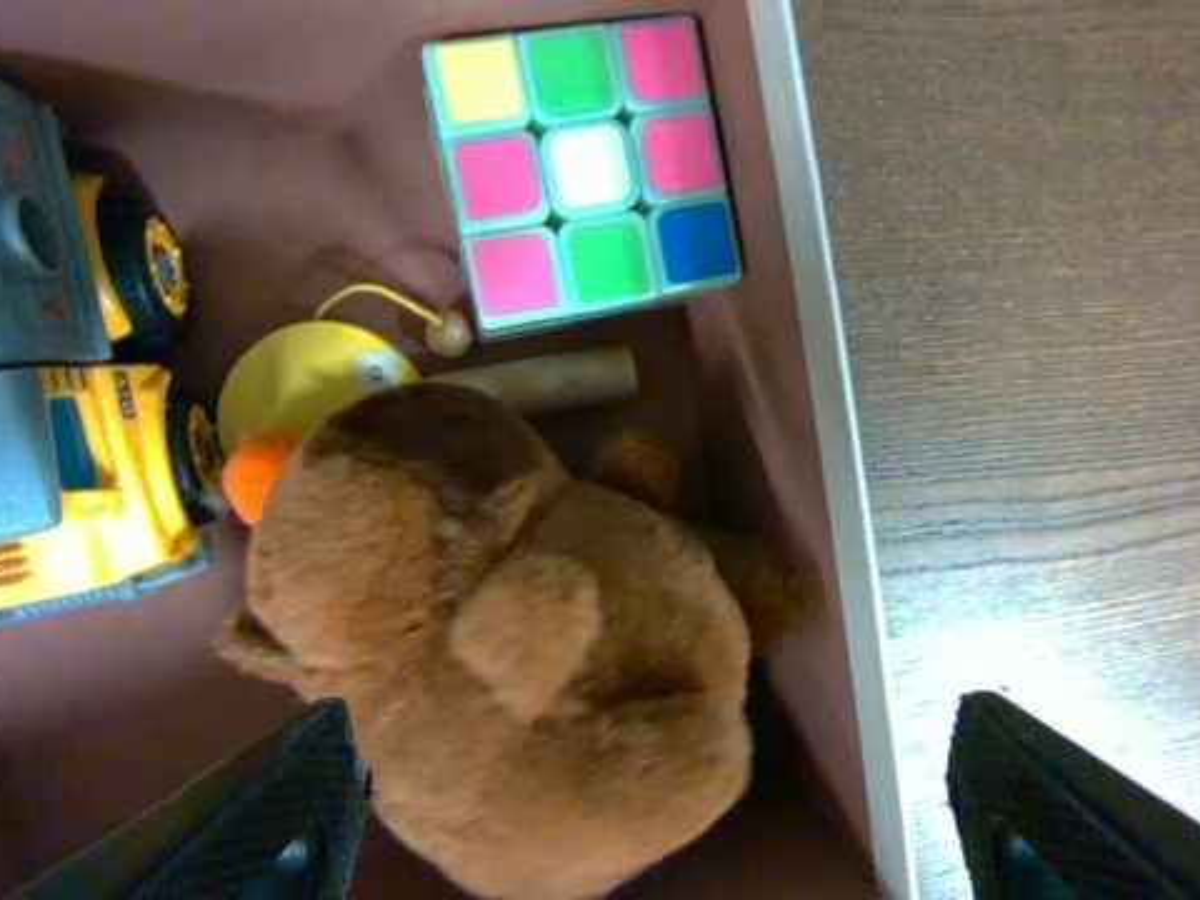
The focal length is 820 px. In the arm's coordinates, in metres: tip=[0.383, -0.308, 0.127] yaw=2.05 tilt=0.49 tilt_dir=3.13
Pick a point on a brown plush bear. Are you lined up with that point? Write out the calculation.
Brown plush bear: pixel (526, 653)
Going straight down, the gripper lands at: (593, 637)
Offset right in the picture: about -0.012 m
Offset up in the picture: about -0.003 m
Picture right, in the arm's axes = (cos(yaw), sin(yaw)) = (cos(2.05), sin(2.05)) = (-0.461, 0.887)
Picture up, in the arm's axes = (-sin(yaw), cos(yaw)) = (-0.887, -0.461)
Move = offset right * picture right + offset up * picture up = -0.012 * (-0.461, 0.887) + (-0.003) * (-0.887, -0.461) = (0.008, -0.009) m
New position = tip + move = (0.383, -0.308) + (0.008, -0.009) = (0.391, -0.317) m
Length of the move = sqrt(0.008^2 + (-0.009)^2) = 0.012 m
Lined up (within 0.02 m)? 0.012 < 0.02, so yes
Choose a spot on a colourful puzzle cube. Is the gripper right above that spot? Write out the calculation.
Colourful puzzle cube: pixel (583, 171)
Going straight down, the gripper lands at: (593, 637)
Offset right in the picture: about 0.002 m
Offset up in the picture: about 0.088 m
Picture right, in the arm's axes = (cos(yaw), sin(yaw)) = (cos(2.05), sin(2.05)) = (-0.461, 0.887)
Picture up, in the arm's axes = (-sin(yaw), cos(yaw)) = (-0.887, -0.461)
Move = offset right * picture right + offset up * picture up = 0.002 * (-0.461, 0.887) + 0.088 * (-0.887, -0.461) = (-0.079, -0.039) m
New position = tip + move = (0.383, -0.308) + (-0.079, -0.039) = (0.304, -0.347) m
Length of the move = sqrt((-0.079)^2 + (-0.039)^2) = 0.088 m
Lined up (within 0.02 m)? 0.088 >= 0.02, so no
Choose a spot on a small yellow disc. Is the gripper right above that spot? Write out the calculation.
Small yellow disc: pixel (301, 388)
Going straight down, the gripper lands at: (593, 637)
Offset right in the picture: about -0.060 m
Offset up in the picture: about 0.046 m
Picture right, in the arm's axes = (cos(yaw), sin(yaw)) = (cos(2.05), sin(2.05)) = (-0.461, 0.887)
Picture up, in the arm's axes = (-sin(yaw), cos(yaw)) = (-0.887, -0.461)
Move = offset right * picture right + offset up * picture up = -0.060 * (-0.461, 0.887) + 0.046 * (-0.887, -0.461) = (-0.013, -0.074) m
New position = tip + move = (0.383, -0.308) + (-0.013, -0.074) = (0.370, -0.382) m
Length of the move = sqrt((-0.013)^2 + (-0.074)^2) = 0.075 m
Lined up (within 0.02 m)? 0.075 >= 0.02, so no
